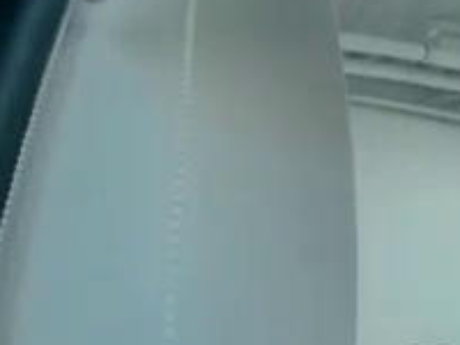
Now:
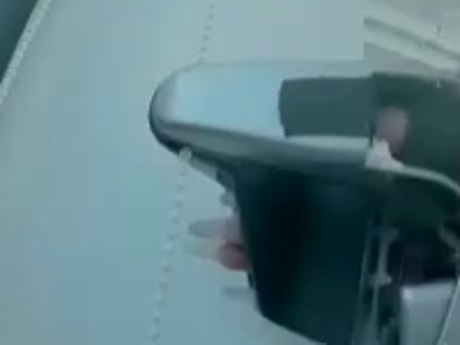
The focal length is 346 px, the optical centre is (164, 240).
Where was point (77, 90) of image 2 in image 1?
out of view
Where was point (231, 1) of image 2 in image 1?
[202, 235]
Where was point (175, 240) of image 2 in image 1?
out of view
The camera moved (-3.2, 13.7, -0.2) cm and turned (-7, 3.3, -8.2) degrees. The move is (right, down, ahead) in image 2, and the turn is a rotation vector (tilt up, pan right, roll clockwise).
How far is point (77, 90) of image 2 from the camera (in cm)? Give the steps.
Same point in image 1: out of view, so can't triangulate
Depth by eye ≈ 20.3 cm
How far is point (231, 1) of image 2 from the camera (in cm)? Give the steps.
Same point in image 1: (202, 235)
Lens distortion: too large to triangulate
Depth by eye ≈ 20.6 cm
